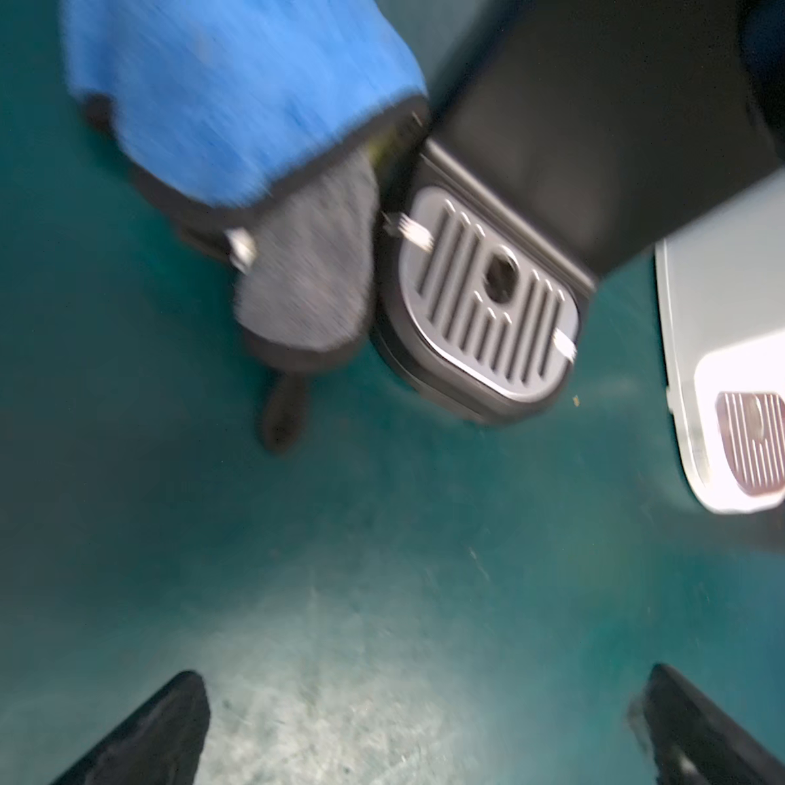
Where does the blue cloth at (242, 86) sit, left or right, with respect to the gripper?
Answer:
left
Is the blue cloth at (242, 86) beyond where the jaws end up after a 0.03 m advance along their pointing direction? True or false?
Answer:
True.
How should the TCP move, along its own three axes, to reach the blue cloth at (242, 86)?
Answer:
Left 0.046 m, up 0.105 m, forward 0.070 m.
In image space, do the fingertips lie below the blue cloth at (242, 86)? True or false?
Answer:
True.
